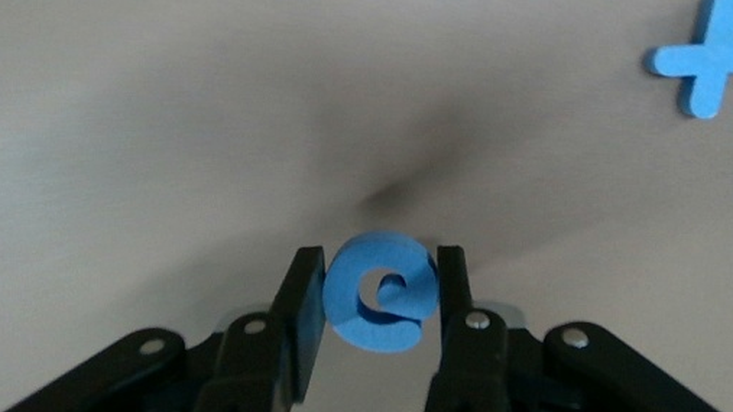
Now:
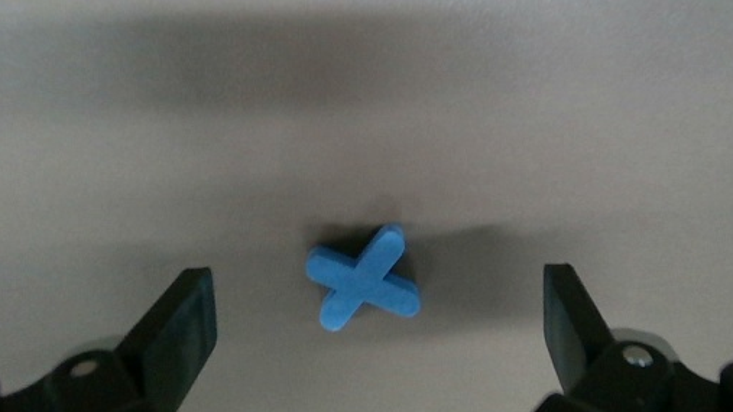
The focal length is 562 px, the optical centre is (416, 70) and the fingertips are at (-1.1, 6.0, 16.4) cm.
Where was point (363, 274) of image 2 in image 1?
[716, 45]
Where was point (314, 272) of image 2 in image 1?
[666, 65]
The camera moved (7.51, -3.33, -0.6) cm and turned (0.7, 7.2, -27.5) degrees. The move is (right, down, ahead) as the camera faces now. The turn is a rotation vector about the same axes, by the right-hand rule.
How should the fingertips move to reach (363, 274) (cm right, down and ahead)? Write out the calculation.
Match in image 1: (716, 45)
Lens distortion: small
Without the rotation = (716, 45) rotated by (-0.7, -7.2, 27.5) degrees = (611, 170)
Disparity in x = 611 - 363 = 248 px
Pixels from centre = 611 - 416 = 195 px
Depth = (focal length × move right - pixels from centre × move ahead) / disparity = (562 × 7.51 - 195 × (-0.6)) / 248 = (4220.62 - (-117)) / 248 = 4337.62 / 248 = 17.5 cm
Right of the camera = (x - centre x) × depth / focal length = (363 - 416) × 17.5 / 562 = -1.7 cm
Down from the camera = (y - centre y) × depth / focal length = (274 - 70) × 17.5 / 562 = 6.4 cm
From the fingertips = (right, down, depth) - fingertips = (-1.7, 6.4, 17.5) - (-1.1, 6.0, 16.4) = (-0.6, 0.4, 1.1) cm
Between the fingers? maybe
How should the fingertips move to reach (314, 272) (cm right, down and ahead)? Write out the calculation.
Match in image 1: (666, 65)
Lens distortion: small
Without the rotation = (666, 65) rotated by (-0.7, -7.2, 27.5) degrees = (562, 167)
Disparity in x = 562 - 314 = 248 px
Pixels from centre = 562 - 416 = 146 px
Depth = (focal length × move right - pixels from centre × move ahead) / disparity = (562 × 7.51 - 146 × (-0.6)) / 248 = (4220.62 - (-87.6)) / 248 = 4308.22 / 248 = 17.4 cm
Right of the camera = (x - centre x) × depth / focal length = (314 - 416) × 17.4 / 562 = -3.2 cm
Down from the camera = (y - centre y) × depth / focal length = (272 - 70) × 17.4 / 562 = 6.3 cm
From the fingertips = (right, down, depth) - fingertips = (-3.2, 6.3, 17.4) - (-1.1, 6.0, 16.4) = (-2.1, 0.3, 1.0) cm
Between the fingers? maybe
